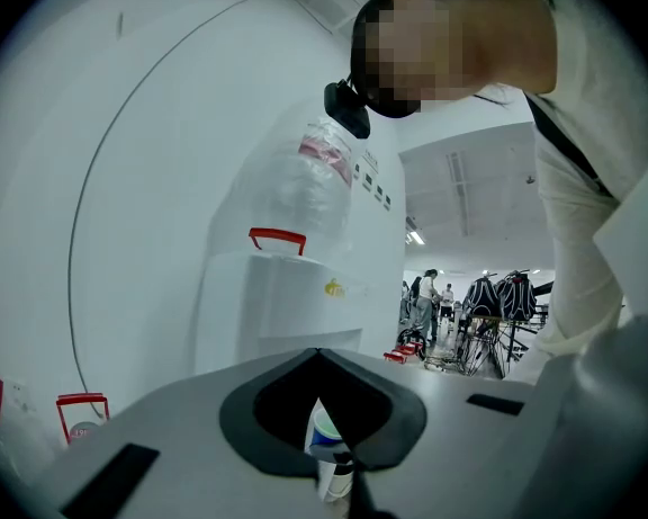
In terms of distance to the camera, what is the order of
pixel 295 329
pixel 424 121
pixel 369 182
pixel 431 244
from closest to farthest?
pixel 295 329 → pixel 369 182 → pixel 424 121 → pixel 431 244

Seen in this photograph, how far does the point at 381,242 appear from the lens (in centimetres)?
111.6

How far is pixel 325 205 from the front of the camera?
1.149ft

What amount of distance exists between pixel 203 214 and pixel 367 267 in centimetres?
82.9

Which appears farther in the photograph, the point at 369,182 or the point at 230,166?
the point at 369,182

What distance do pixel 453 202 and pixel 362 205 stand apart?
4.467 meters

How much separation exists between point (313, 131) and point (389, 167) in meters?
1.222

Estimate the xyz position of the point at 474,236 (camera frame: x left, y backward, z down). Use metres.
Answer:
(-5.328, -4.862, -0.831)

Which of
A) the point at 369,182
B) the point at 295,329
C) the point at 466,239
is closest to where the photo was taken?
the point at 295,329

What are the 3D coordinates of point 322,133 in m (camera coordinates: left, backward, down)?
(0.004, -0.356, -0.304)

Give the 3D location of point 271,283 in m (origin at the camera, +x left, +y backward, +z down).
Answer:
(0.064, -0.201, 0.029)

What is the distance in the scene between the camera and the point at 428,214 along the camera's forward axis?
4691 millimetres

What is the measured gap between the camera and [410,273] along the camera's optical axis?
6.340 m

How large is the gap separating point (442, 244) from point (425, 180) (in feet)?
10.848

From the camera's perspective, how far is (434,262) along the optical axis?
5.734 meters

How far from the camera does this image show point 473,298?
1.602 m

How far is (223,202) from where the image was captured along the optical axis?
1.332 ft

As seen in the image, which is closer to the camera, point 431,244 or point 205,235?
point 205,235

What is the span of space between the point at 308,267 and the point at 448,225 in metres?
6.358

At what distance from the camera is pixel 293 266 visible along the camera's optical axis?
22.3cm

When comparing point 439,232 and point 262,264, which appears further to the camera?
point 439,232

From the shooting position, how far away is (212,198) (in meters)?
0.384

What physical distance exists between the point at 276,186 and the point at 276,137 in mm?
149
